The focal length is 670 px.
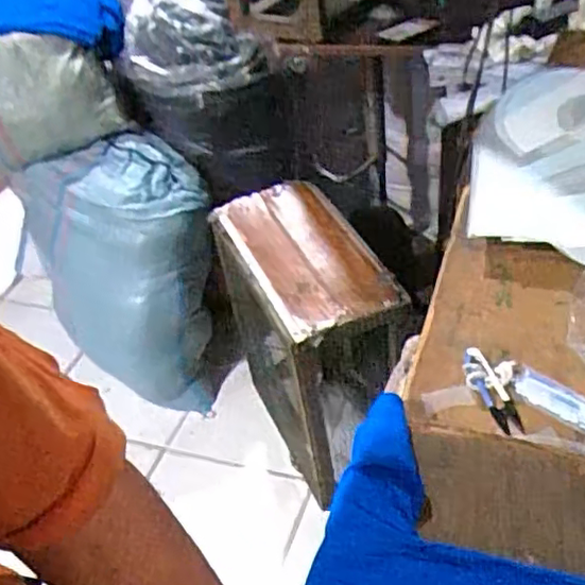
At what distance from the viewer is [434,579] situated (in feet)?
1.851

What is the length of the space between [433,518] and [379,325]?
614 mm

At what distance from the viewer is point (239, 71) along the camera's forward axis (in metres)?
1.676

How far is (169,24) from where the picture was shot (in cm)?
164.7

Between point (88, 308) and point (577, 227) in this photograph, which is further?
point (88, 308)

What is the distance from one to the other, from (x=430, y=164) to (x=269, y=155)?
59.8 cm

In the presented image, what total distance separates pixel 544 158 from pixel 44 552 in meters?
0.869

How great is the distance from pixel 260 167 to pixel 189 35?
346 mm

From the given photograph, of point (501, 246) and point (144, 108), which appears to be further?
point (144, 108)

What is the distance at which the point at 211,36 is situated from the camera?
163.4cm

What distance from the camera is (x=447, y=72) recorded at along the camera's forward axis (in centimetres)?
130.3

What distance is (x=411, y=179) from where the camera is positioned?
7.296ft

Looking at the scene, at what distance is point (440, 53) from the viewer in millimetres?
1393

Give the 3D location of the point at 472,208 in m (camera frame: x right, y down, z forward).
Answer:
(0.286, -0.133, 1.038)

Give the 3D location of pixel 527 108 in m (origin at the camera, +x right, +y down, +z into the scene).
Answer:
(0.402, -0.315, 1.119)

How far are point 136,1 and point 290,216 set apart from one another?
0.704 metres

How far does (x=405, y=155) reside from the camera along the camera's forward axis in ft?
6.996

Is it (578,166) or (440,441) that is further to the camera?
(578,166)

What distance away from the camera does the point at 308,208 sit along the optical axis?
1.475 m

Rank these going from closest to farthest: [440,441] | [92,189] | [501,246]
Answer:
1. [440,441]
2. [501,246]
3. [92,189]

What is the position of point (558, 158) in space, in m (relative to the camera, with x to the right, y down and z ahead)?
(0.404, -0.203, 0.982)

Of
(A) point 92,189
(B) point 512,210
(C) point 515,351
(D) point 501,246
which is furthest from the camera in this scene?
(A) point 92,189

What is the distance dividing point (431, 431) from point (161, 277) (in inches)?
45.26
